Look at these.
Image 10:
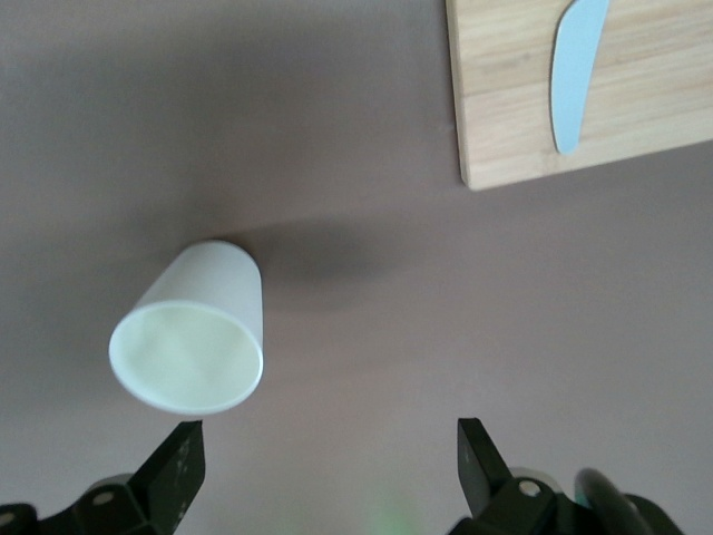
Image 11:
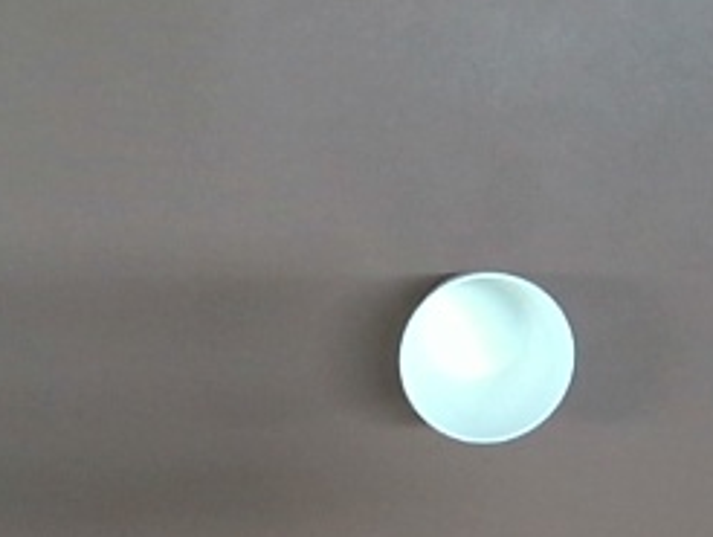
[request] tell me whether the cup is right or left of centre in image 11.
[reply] Right.
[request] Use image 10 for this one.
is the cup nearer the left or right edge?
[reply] Left.
